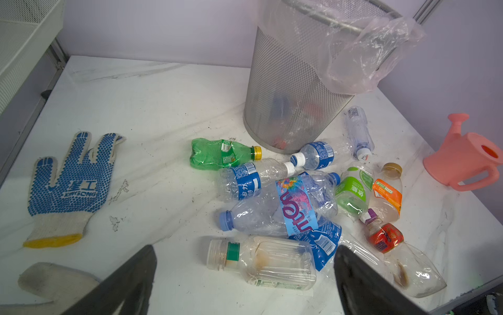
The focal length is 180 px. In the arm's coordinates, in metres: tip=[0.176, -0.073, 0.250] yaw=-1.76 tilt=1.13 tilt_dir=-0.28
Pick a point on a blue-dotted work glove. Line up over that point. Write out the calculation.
Blue-dotted work glove: at (67, 196)
Going straight down, the gripper lands at: (216, 286)
Gap right in the image ≈ -0.266 m
Gap up in the image ≈ 0.118 m
Image right, in the arm's axes = (cos(yaw), sin(yaw)) = (cos(-1.76), sin(-1.76)) = (-0.188, -0.982)
Image up, in the arm's axes = (-sin(yaw), cos(yaw)) = (0.982, -0.188)
Move = gap right · image right + gap up · image up = -0.266 · (-0.188, -0.982) + 0.118 · (0.982, -0.188) = (0.166, 0.239) m
New position = tip + move = (0.176, -0.073) + (0.166, 0.239) = (0.342, 0.166) m
Distance to move = √(0.166² + 0.239²) = 0.291 m
Lined up to begin with (within 0.02 m)? 0.291 ≥ 0.02, so no
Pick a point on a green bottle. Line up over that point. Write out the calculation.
Green bottle: at (215, 154)
Going straight down, the gripper lands at: (216, 286)
Gap right in the image ≈ -0.025 m
Gap up in the image ≈ 0.213 m
Image right, in the arm's axes = (cos(yaw), sin(yaw)) = (cos(-1.76), sin(-1.76)) = (-0.188, -0.982)
Image up, in the arm's axes = (-sin(yaw), cos(yaw)) = (0.982, -0.188)
Move = gap right · image right + gap up · image up = -0.025 · (-0.188, -0.982) + 0.213 · (0.982, -0.188) = (0.214, -0.015) m
New position = tip + move = (0.176, -0.073) + (0.214, -0.015) = (0.390, -0.088) m
Distance to move = √(0.214² + (-0.015)²) = 0.215 m
Lined up to begin with (within 0.02 m)? 0.215 ≥ 0.02, so no
